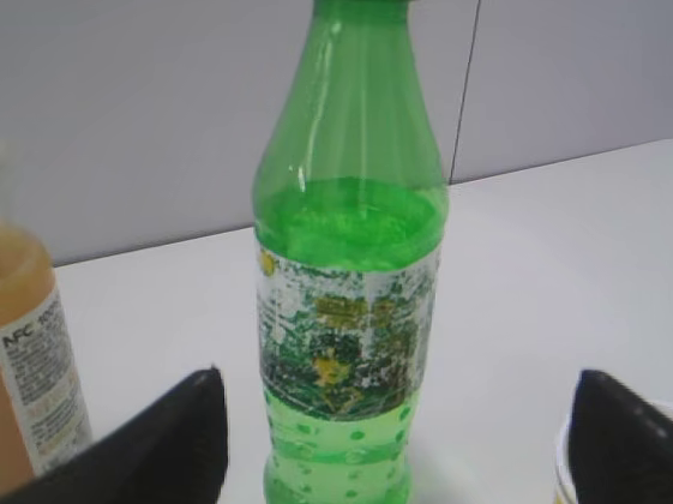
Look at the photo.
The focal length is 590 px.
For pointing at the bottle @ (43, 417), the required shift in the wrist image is down.
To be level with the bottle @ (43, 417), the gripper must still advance 2.9 inches.
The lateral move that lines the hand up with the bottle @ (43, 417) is 4.8 inches to the left.
